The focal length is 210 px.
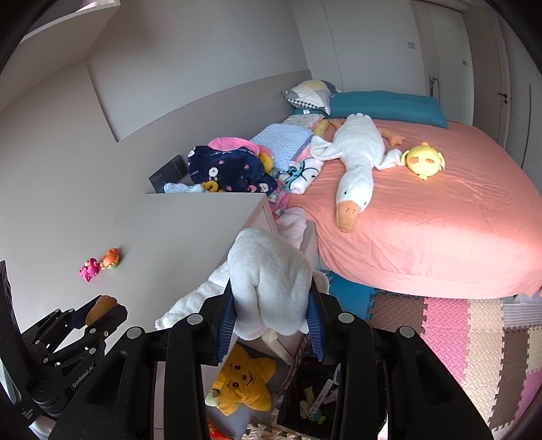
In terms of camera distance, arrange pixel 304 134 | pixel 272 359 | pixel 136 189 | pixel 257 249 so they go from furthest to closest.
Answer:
1. pixel 304 134
2. pixel 272 359
3. pixel 136 189
4. pixel 257 249

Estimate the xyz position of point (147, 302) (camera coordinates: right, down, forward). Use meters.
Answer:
(-0.203, 0.122, 0.283)

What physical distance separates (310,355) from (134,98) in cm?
110.8

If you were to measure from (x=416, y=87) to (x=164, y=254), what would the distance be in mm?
3066

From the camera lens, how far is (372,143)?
2.772 feet

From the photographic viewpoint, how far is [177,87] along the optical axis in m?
0.66

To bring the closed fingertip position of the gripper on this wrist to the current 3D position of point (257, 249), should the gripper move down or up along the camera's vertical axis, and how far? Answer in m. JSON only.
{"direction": "up", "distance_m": 0.025}

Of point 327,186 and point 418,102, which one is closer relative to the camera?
point 327,186

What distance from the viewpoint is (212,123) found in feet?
2.90

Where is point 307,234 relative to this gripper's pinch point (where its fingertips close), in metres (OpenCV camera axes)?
(0.132, -0.012, 0.629)

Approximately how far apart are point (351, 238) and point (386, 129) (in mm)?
889

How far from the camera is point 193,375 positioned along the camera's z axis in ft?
0.15

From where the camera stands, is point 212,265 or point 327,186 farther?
point 327,186

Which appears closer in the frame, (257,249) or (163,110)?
(257,249)

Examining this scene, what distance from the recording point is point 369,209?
2.296 ft

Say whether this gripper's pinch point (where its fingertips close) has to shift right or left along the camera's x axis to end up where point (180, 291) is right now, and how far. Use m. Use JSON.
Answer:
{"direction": "left", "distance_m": 0.139}

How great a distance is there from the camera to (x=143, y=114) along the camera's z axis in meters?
0.56

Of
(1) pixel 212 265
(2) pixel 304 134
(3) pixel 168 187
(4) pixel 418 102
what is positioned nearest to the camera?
(1) pixel 212 265

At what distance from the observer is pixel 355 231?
0.72 metres

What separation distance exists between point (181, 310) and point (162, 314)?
0.625ft

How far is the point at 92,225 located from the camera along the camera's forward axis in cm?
47.2

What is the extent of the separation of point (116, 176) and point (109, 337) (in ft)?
1.68

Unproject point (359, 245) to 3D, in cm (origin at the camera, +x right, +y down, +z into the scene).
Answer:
(34.2, 6.9, 75.1)

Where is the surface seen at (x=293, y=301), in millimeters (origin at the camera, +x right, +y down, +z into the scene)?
(11, 37, 99)

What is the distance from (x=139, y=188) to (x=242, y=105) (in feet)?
2.57

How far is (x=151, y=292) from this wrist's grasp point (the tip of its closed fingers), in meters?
0.27

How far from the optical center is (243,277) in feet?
0.33
